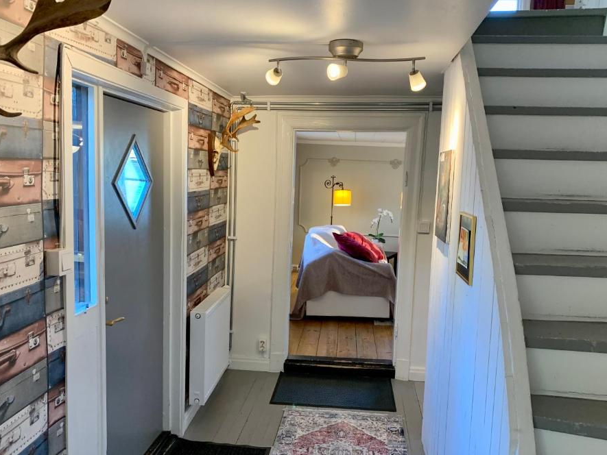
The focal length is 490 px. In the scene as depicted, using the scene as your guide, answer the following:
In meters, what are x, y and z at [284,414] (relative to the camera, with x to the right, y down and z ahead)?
(-0.13, 1.29, 3.33)

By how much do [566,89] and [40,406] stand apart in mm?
2658

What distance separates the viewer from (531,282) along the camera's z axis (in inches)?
66.8

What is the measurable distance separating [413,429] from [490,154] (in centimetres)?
208

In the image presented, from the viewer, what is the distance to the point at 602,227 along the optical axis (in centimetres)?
187

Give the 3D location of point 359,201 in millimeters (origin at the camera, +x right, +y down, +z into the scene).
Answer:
(953, -450, 8379)

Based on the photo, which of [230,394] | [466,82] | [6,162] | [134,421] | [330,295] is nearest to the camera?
[6,162]

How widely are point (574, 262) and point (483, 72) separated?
1162 millimetres

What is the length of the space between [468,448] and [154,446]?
72.4 inches

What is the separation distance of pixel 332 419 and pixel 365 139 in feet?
16.6

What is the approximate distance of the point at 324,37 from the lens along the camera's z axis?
6.94ft

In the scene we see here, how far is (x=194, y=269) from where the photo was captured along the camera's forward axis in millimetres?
3183

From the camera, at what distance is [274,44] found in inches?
88.9

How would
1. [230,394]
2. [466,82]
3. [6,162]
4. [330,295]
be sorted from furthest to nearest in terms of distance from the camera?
[330,295] > [230,394] > [466,82] > [6,162]

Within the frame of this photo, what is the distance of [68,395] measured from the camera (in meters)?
1.80

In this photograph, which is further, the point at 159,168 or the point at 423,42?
the point at 159,168

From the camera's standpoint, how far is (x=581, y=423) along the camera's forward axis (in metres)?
1.34

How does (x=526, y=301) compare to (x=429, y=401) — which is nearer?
(x=526, y=301)

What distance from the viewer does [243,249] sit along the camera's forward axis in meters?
4.01

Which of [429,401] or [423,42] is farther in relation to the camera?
[429,401]

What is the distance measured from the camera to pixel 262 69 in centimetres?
286

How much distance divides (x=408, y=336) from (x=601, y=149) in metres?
2.16

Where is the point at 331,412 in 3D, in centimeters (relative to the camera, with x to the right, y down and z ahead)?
(20, 129, 337)
